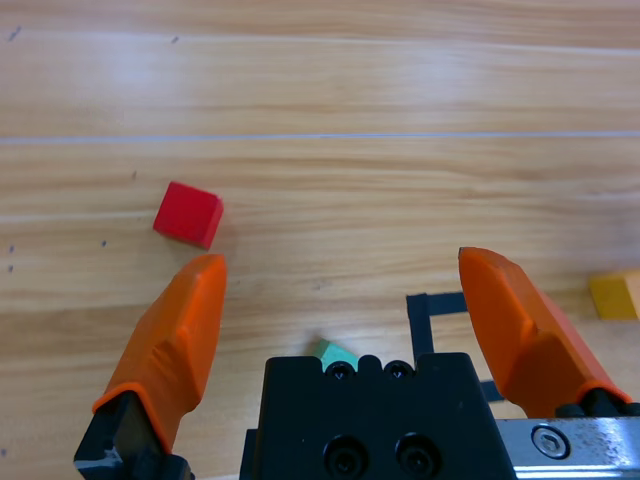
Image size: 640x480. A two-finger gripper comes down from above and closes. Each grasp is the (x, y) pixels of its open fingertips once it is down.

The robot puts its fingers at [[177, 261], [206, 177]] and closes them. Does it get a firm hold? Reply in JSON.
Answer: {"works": true}

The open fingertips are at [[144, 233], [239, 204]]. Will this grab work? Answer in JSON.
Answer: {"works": true}

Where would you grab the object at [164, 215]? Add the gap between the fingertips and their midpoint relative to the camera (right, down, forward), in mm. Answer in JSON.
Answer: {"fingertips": [[154, 206], [229, 232]], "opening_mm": 64, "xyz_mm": [-104, -19, 323]}

